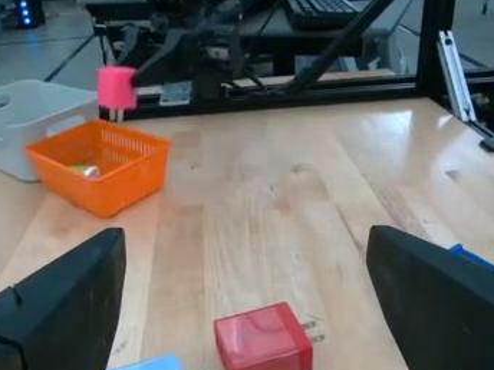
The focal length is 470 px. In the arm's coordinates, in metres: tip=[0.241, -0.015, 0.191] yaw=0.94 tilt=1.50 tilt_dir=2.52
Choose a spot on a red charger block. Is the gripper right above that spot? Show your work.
Red charger block: at (260, 336)
Where the gripper would land: below the picture
Gap right in the picture ≈ 0.015 m
Gap up in the picture ≈ 0.141 m
Picture right, in the arm's axes = (cos(yaw), sin(yaw)) = (cos(0.94), sin(0.94)) = (0.590, 0.808)
Picture up, in the arm's axes = (-sin(yaw), cos(yaw)) = (-0.808, 0.590)
Move = gap right × picture right + gap up × picture up = 0.015 × (0.590, 0.808) + 0.141 × (-0.808, 0.590) = (-0.105, 0.095) m
Target = tip + move = (0.241, -0.015) + (-0.105, 0.095) = (0.136, 0.080) m
Length of the move = √((-0.105)² + 0.095²) = 0.142 m
Lined up (within 0.02 m)? 0.142 ≥ 0.02, so no
